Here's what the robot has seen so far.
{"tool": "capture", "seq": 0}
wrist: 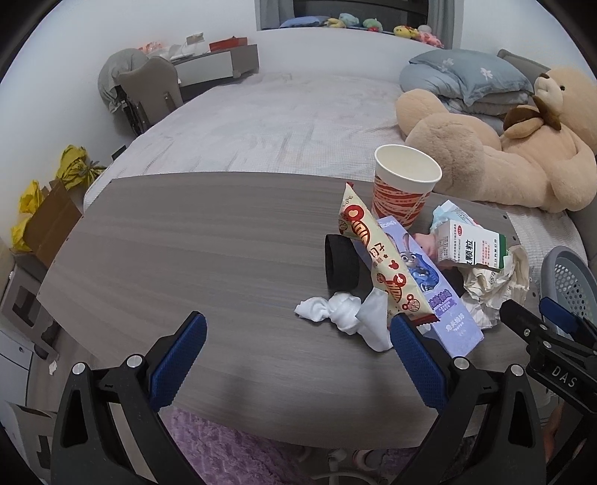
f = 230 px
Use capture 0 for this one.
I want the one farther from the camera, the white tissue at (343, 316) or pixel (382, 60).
pixel (382, 60)
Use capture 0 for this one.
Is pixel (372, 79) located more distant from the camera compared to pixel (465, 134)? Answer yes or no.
yes
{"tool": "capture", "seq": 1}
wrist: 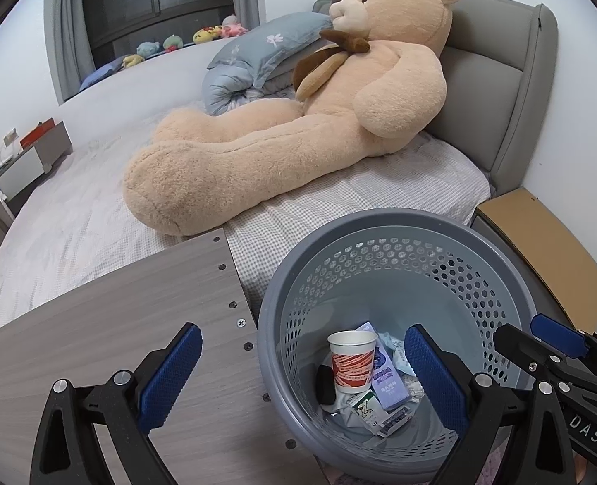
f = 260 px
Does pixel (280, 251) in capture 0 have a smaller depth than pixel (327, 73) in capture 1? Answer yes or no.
yes
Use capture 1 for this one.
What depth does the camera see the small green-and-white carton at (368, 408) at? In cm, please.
29.5
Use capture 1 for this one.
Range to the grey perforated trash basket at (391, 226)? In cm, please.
27.3
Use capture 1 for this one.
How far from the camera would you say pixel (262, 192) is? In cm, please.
46.5
